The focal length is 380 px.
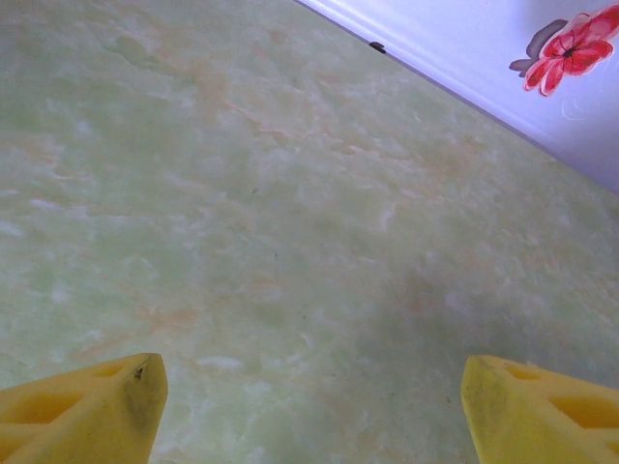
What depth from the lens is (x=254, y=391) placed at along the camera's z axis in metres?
0.252

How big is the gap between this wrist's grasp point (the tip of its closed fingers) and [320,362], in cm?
19.5

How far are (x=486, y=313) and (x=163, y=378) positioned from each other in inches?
13.45

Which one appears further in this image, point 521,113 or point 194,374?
point 521,113

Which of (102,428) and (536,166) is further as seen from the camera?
(536,166)

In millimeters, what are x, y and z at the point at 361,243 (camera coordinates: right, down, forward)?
(46, 10, 342)

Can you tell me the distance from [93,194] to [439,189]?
333 mm

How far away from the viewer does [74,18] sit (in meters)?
0.332

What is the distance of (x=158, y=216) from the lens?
0.922ft

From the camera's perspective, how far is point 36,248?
0.787ft

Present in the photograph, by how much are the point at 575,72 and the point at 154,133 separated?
0.500 metres

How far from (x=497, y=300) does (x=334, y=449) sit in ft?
0.736

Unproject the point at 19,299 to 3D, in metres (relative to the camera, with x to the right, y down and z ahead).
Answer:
(-0.173, 0.040, 0.225)

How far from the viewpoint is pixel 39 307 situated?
22.6cm

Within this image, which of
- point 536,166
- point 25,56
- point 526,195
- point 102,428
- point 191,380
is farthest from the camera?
point 536,166

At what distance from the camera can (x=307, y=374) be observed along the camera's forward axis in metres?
0.270

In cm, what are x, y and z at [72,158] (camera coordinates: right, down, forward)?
(-17.4, -5.4, 27.5)

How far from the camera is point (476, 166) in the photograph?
464 millimetres

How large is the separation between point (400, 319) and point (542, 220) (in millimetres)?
270

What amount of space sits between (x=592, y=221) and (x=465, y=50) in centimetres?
28.7

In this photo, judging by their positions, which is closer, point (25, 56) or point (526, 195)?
point (25, 56)

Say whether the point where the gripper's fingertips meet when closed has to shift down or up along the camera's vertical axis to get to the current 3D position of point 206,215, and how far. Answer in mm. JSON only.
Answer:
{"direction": "up", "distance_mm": 43}

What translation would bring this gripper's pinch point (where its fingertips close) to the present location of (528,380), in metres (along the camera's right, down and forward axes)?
(0.043, 0.000, -0.019)

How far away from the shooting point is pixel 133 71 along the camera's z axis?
0.332 m

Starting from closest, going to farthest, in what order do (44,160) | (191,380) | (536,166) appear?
(191,380)
(44,160)
(536,166)

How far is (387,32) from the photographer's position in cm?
48.9

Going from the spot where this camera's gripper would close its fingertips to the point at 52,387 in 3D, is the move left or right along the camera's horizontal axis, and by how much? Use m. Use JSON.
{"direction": "left", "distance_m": 0.051}
